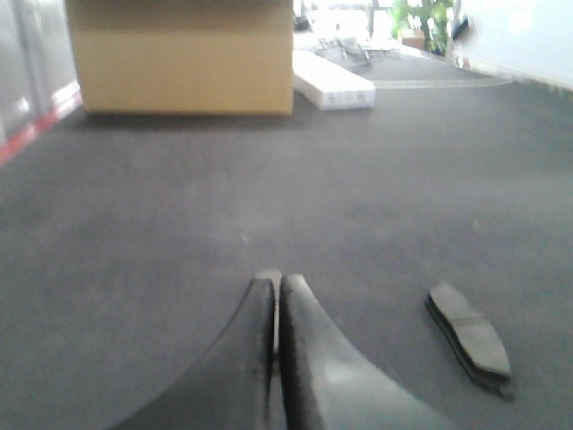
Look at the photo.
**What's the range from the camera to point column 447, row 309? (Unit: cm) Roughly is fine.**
37

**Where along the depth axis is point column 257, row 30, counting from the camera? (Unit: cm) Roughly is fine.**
91

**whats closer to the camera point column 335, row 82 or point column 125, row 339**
point column 125, row 339

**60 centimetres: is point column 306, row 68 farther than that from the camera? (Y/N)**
Y

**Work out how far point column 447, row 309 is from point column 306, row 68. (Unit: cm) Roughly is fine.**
101

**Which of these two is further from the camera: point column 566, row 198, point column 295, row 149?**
point column 295, row 149

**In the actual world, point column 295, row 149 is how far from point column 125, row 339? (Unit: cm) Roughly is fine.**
50

